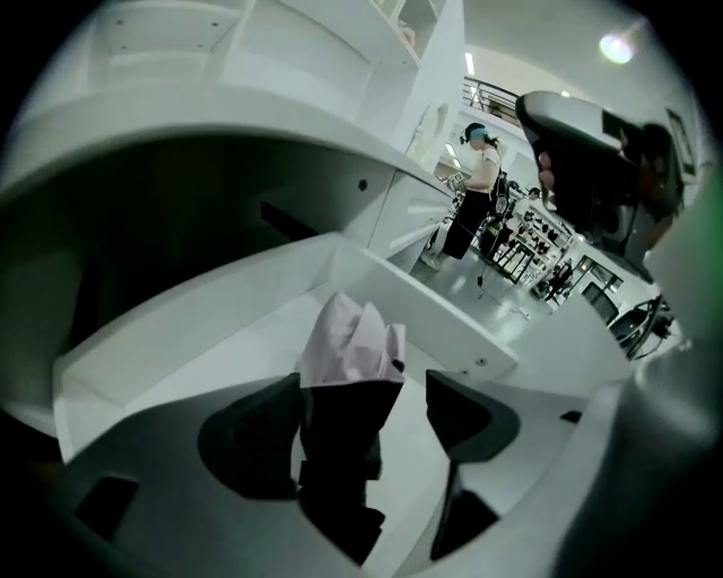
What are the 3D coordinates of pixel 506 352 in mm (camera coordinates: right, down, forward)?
(182, 79, 169)

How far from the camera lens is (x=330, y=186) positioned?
0.823 feet

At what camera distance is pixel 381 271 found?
243mm

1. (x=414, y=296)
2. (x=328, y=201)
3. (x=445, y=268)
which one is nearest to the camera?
(x=414, y=296)

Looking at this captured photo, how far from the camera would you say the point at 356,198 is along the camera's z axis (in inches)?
9.66

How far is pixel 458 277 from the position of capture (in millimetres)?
1839

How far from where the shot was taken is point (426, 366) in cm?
23.2

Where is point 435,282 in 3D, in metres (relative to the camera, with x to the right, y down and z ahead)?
(0.720, -0.072, 1.594)

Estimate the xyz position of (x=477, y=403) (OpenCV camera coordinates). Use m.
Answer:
(0.043, 0.043, 0.050)

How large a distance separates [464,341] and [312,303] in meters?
0.225

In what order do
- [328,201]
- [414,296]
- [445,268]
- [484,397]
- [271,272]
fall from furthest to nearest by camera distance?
[445,268]
[328,201]
[414,296]
[271,272]
[484,397]

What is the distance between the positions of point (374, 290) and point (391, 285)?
30 mm

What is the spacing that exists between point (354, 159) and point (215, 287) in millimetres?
246

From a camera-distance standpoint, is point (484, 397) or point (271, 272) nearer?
point (484, 397)

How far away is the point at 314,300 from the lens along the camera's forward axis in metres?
0.259

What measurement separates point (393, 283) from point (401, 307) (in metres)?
0.037

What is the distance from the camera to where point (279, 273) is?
198 millimetres

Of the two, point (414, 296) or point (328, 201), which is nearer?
point (414, 296)

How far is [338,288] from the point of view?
11.54 inches

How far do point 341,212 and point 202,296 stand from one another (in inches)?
8.82

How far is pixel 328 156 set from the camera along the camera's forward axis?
0.752ft

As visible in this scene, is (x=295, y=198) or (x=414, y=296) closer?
(x=414, y=296)
